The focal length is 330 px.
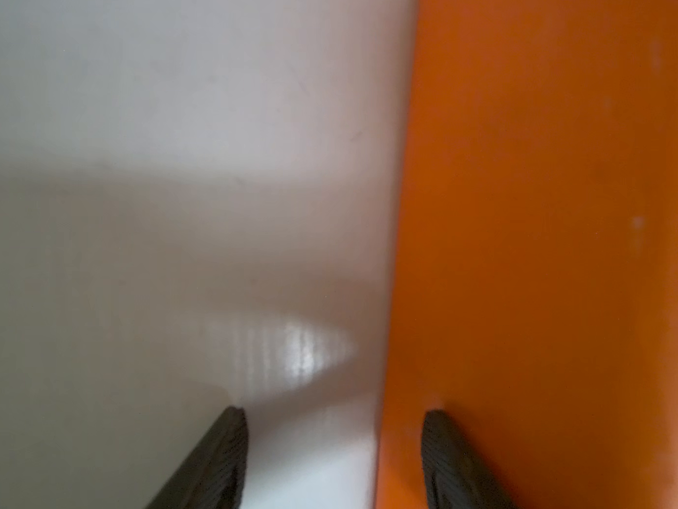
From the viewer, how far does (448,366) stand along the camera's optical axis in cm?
9.3

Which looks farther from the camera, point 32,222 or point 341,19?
point 341,19

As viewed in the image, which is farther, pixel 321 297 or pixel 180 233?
pixel 321 297

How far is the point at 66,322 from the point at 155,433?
1.38 inches

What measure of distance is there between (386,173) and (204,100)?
57mm

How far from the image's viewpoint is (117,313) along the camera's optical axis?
0.264 feet

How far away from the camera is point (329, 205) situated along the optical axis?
10.0cm

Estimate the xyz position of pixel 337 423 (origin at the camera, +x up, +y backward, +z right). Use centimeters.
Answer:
(-5.3, -11.3, -0.1)

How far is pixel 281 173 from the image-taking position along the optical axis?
0.092 metres

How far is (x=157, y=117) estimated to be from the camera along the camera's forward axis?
0.077 m

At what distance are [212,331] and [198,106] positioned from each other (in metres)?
0.055

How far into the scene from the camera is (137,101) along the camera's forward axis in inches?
2.95

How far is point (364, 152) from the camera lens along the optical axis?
0.102 m

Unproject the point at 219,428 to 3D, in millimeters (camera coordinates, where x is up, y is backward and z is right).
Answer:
(-42, -86, -31)

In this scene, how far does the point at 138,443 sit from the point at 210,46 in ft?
0.318

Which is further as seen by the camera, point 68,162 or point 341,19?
point 341,19

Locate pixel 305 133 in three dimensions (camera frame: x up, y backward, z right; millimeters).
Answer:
(32, -93, -10)

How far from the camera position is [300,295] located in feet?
0.329

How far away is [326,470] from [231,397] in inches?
1.74

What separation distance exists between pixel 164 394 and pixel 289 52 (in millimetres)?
92

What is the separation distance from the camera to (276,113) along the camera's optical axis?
88mm
